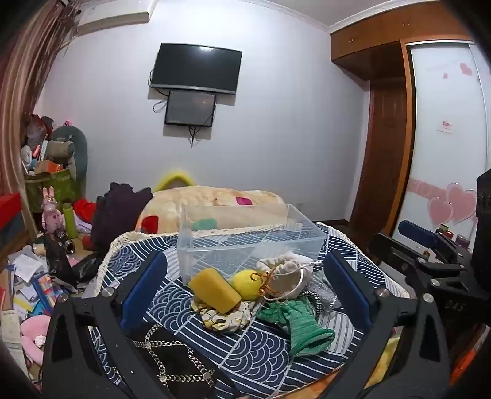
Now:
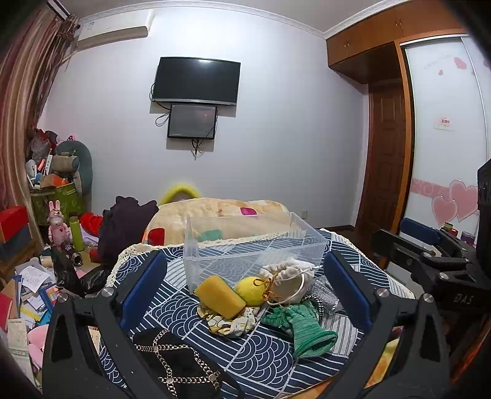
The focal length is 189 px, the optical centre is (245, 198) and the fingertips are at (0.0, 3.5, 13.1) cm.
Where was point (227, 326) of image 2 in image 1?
[222, 321]
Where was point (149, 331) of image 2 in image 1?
[141, 325]
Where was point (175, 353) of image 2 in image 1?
[169, 350]
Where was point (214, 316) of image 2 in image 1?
[209, 310]
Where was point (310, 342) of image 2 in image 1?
[307, 340]
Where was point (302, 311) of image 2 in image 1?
[299, 307]
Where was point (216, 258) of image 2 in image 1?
[211, 249]
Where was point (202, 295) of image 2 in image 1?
[197, 288]
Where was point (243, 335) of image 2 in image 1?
[238, 330]
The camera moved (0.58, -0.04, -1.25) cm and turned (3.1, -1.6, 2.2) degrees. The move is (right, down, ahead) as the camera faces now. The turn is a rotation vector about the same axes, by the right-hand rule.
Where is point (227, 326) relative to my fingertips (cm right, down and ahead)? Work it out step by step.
Match in image 1: (222, 321)
Lens distortion: too large to triangulate
Depth by eye ≈ 20.6 cm
Right of the camera ≈ -2.4 cm
Down from the camera ≈ 16.7 cm
From the fingertips = (right, down, depth) − fingertips = (-2.4, 16.7, 20.6) − (0.0, 3.5, 13.1) = (-2.4, 13.2, 7.5) cm
Would the fingertips close on that exact spot? no
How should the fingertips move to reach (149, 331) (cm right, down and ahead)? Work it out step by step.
Match in image 1: (141, 325)
Lens distortion: too large to triangulate
Depth by eye ≈ 17.4 cm
Right of the camera ≈ -12.4 cm
Down from the camera ≈ 16.9 cm
From the fingertips = (right, down, depth) − fingertips = (-12.4, 16.9, 17.4) − (0.0, 3.5, 13.1) = (-12.4, 13.4, 4.3) cm
Would the fingertips close on that exact spot? no
